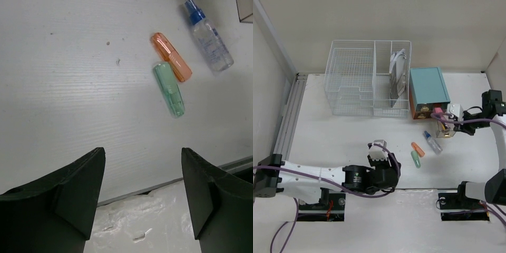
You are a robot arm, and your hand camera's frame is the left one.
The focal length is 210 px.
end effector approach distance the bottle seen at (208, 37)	0.25m.
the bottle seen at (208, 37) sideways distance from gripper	Right: 0.10m.
